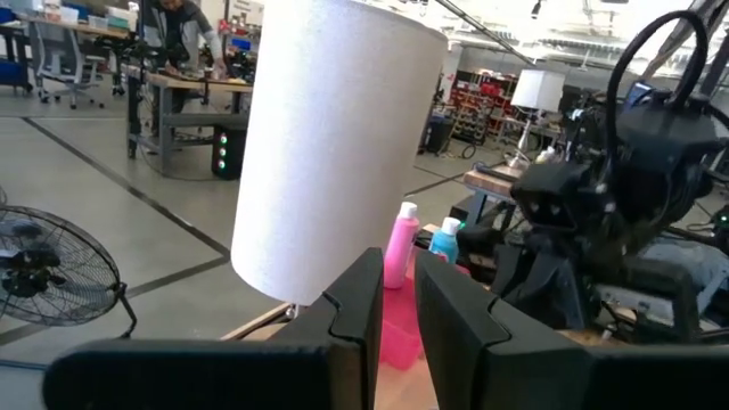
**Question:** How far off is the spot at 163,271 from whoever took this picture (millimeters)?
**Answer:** 2130 millimeters

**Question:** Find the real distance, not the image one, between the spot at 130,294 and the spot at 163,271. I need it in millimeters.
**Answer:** 252 millimeters

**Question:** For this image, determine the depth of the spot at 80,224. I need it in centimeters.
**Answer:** 243.1 centimeters

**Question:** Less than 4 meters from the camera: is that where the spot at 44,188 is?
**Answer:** Yes

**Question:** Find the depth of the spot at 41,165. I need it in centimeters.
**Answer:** 318.5 centimeters

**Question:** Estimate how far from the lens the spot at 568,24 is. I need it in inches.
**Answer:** 200.1 inches

